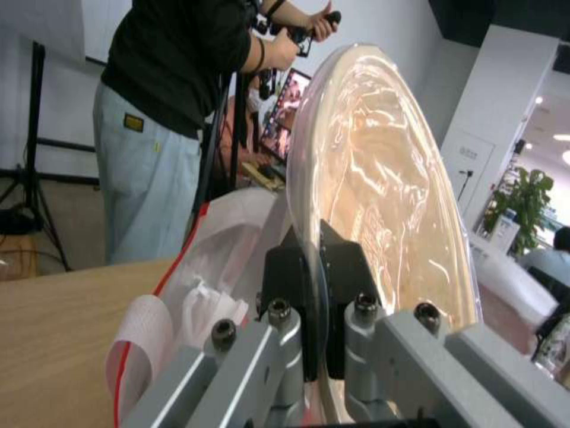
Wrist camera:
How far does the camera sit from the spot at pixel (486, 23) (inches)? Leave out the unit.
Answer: 191.0
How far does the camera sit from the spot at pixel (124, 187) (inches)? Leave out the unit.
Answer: 31.1
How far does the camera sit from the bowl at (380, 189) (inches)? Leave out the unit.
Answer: 8.1
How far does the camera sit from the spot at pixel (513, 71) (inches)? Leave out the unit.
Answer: 180.0
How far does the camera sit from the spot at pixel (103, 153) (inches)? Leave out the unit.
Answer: 31.0
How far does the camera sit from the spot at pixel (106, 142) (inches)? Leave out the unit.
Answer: 30.4
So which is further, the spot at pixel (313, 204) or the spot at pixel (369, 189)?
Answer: spot at pixel (369, 189)
